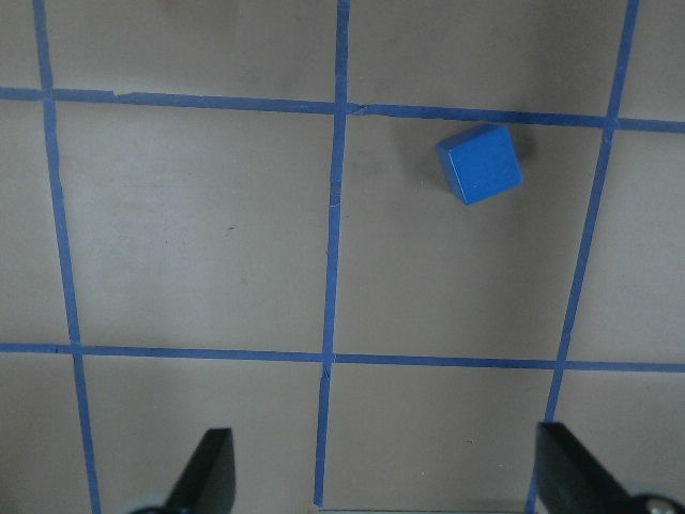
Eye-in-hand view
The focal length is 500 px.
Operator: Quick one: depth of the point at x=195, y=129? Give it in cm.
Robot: The depth is 42.5 centimeters.
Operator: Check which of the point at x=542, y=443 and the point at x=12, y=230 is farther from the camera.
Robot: The point at x=12, y=230 lies farther out.
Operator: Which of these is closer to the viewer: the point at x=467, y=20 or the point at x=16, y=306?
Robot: Looks like the point at x=467, y=20.
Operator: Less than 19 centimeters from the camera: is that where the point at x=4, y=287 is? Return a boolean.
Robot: false
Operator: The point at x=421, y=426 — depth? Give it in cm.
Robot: Its depth is about 52.3 centimeters.
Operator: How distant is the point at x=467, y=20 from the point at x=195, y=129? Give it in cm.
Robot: Estimated: 24.3 centimeters.
